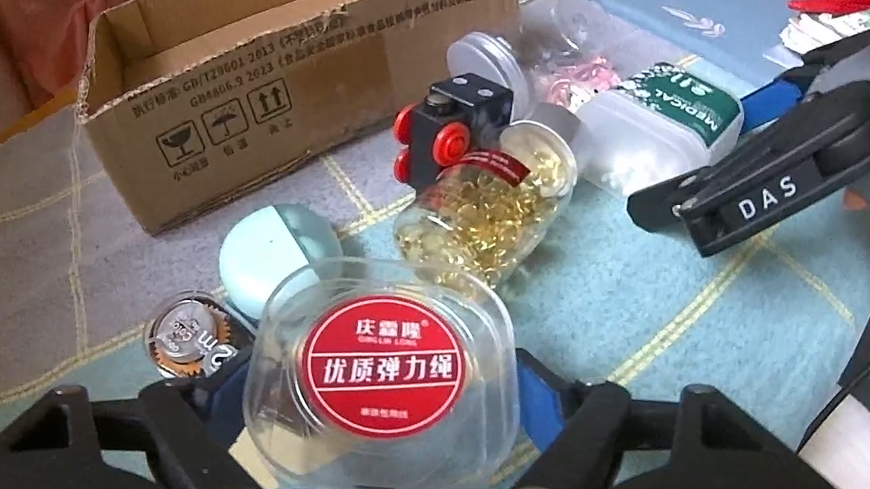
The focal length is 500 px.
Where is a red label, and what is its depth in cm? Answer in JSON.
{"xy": [384, 363], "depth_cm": 12.2}
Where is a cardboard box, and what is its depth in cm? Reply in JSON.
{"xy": [216, 82], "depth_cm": 21.0}
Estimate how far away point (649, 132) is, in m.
0.190
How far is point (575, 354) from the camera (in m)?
0.170
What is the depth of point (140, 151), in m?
0.209
